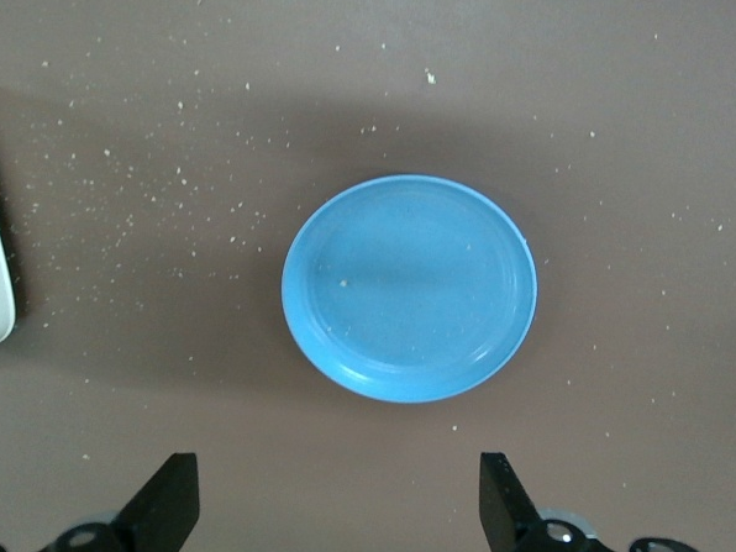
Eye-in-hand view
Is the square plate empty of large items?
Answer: The plate is round, not square, and it holds only a few tiny specks.
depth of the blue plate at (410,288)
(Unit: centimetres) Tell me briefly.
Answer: Close to 39.0 cm.
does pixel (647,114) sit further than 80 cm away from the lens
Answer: nope
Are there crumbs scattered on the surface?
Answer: Yes, small white specks are scattered across it.
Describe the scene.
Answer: A round blue plate sits near the middle of a brownish-grey surface sprinkled with small white specks. Part of a white object shows at the left edge. Two black gripper fingers reach in from the bottom.
